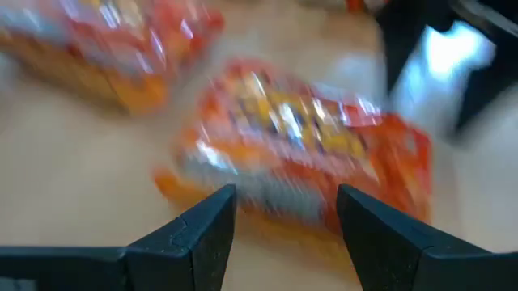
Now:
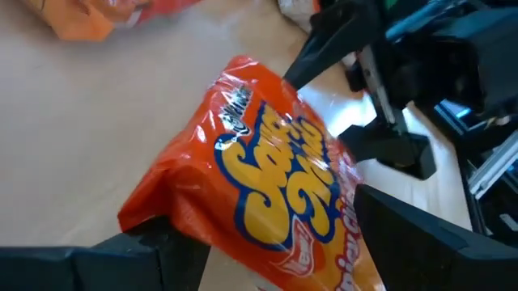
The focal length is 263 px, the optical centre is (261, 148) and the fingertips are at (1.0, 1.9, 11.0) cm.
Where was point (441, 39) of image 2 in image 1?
out of view
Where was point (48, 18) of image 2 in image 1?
[123, 100]
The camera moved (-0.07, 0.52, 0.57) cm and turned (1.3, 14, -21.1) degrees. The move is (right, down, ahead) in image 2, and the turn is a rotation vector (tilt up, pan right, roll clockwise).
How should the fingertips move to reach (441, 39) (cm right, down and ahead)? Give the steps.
Same point in image 1: out of view, so can't triangulate
Estimated depth: about 16.5 cm
Right of the camera: about 11.5 cm
Down from the camera: about -7.0 cm
From the fingertips = (right, down, depth) - fingertips = (11.5, -7.0, 16.5) - (1.0, 1.9, 11.0) = (10.5, -8.9, 5.5) cm
Between the fingers? no
